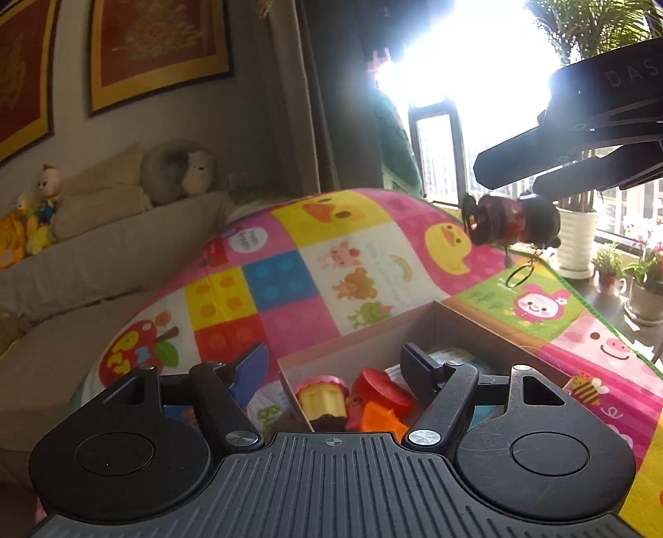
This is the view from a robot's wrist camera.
Q: Please compute the straight-line distance between point column 149, row 413 and point column 582, row 329.
Options: 0.350 m | 0.507 m | 0.734 m
A: 0.507 m
Q: From where this photo was taken, how far away is point column 390, row 288?
Options: 0.163 m | 0.288 m | 0.510 m
A: 0.510 m
Q: Point column 582, row 329: how much farther than point column 149, row 413?
Options: 0.281 m | 0.588 m
A: 0.281 m
Q: I need to know if point column 149, row 284 is closer than 0.5 m to the camera.
Options: Yes | No
A: No
Q: Tell me how far into the scene point column 403, row 112 sits, measured from the camera.
Options: 1.787 m | 3.059 m
A: 3.059 m
